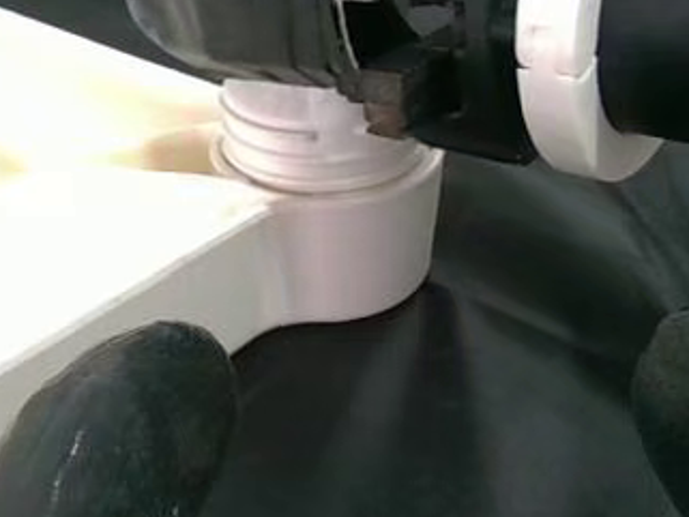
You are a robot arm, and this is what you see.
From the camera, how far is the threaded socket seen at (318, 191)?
7.5 inches
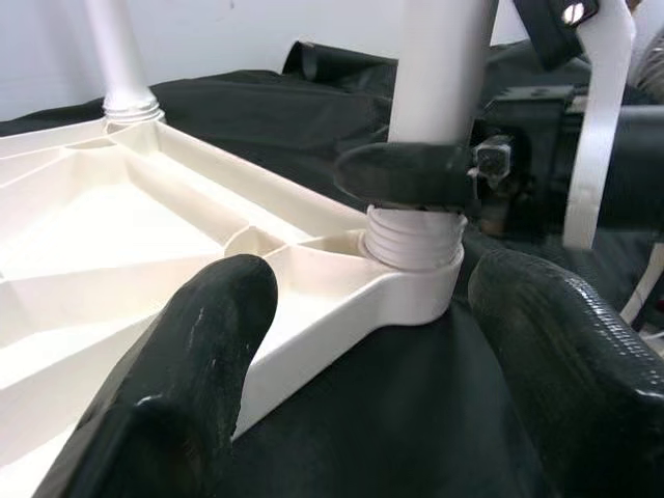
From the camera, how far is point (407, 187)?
6.8 inches
